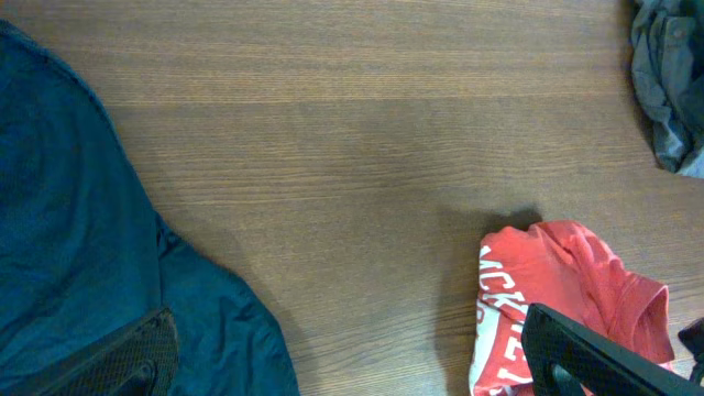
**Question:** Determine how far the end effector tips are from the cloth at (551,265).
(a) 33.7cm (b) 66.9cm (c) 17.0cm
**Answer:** (a) 33.7cm

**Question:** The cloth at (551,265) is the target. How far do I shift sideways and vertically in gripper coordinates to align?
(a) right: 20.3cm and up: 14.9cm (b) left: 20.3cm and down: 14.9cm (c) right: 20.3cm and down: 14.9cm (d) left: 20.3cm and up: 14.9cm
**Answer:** (c) right: 20.3cm and down: 14.9cm

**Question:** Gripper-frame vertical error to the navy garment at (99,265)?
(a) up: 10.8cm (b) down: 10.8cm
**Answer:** (b) down: 10.8cm

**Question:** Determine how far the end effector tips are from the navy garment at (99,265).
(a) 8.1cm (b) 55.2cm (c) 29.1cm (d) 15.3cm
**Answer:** (c) 29.1cm

